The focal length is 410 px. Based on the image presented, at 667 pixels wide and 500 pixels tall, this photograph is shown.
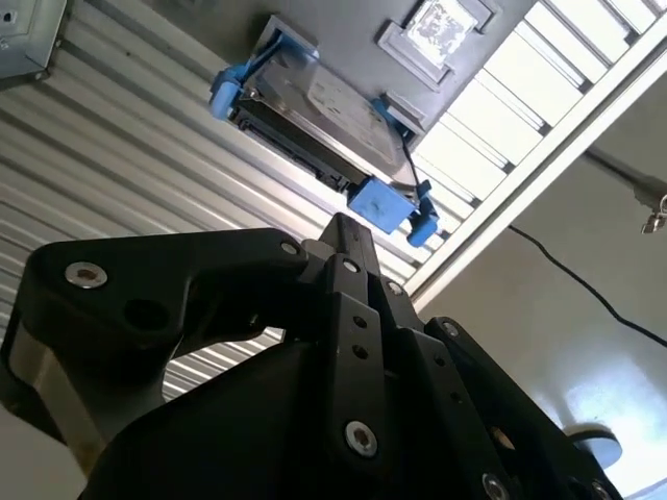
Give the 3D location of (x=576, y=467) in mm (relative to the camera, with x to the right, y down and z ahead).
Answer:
(48, 43, 80)

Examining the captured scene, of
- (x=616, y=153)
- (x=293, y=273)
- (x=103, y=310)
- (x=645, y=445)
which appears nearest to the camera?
(x=103, y=310)

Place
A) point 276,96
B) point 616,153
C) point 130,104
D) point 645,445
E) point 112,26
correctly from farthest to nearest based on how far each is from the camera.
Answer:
point 645,445 → point 616,153 → point 130,104 → point 112,26 → point 276,96

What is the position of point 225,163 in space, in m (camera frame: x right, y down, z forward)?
(-0.090, -0.072, 0.344)

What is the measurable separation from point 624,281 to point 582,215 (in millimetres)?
151

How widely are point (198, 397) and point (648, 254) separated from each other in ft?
2.37

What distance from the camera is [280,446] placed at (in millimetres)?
64

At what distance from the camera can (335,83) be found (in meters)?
0.27

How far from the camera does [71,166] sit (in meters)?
0.35

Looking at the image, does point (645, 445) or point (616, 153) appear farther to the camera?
point (645, 445)

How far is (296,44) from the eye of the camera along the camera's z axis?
26.5 centimetres

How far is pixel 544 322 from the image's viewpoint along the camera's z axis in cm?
73.1

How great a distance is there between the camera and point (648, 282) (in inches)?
24.78

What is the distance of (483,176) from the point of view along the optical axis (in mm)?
349

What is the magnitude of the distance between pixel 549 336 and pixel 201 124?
0.73 meters

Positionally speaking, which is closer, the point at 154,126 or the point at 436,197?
the point at 154,126

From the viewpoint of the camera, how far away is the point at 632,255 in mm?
604

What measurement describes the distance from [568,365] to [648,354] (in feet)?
0.64

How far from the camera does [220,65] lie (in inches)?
11.99

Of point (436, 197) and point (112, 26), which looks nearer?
point (112, 26)

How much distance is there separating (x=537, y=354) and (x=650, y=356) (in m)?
0.32

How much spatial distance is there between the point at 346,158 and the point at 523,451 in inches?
5.29

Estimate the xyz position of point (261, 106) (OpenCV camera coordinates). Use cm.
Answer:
(-3.0, -6.0, 17.3)
